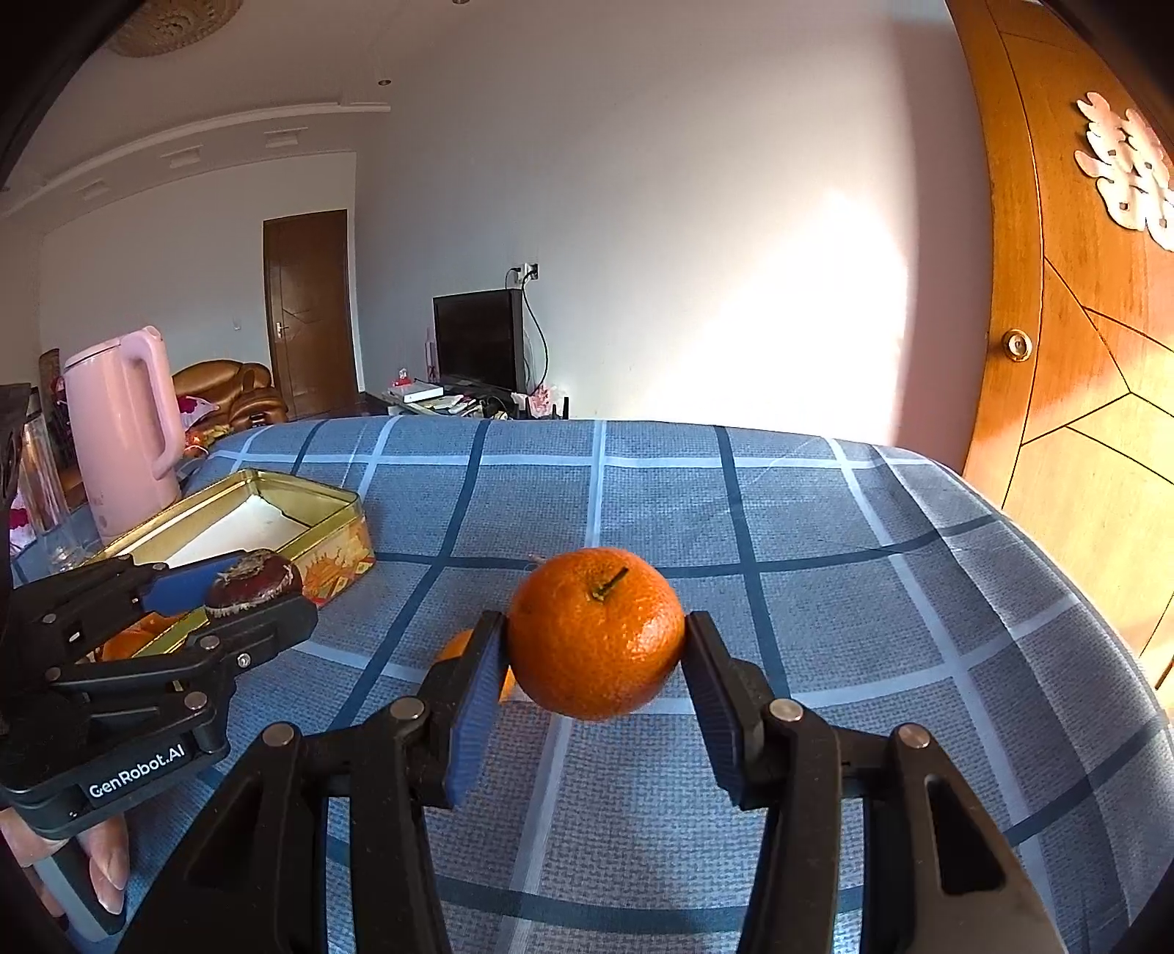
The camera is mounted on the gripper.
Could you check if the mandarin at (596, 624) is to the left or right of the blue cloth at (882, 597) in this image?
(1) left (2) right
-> 1
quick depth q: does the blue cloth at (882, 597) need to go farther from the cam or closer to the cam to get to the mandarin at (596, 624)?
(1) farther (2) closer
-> 2
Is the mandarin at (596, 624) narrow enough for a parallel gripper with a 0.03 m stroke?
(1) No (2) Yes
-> 1
